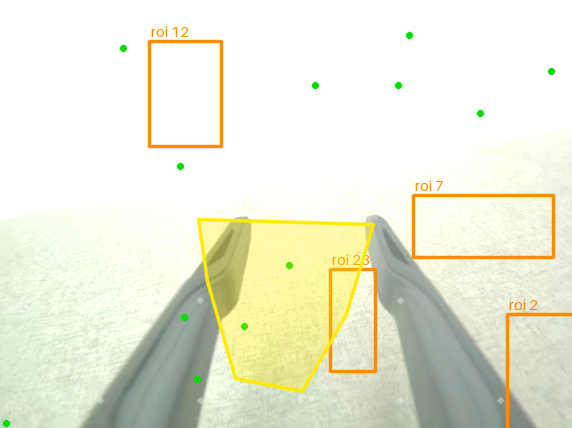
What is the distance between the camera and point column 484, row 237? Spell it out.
Twenty centimetres.

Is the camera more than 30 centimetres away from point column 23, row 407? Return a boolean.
False

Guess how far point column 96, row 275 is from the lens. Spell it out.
Twenty-three centimetres.

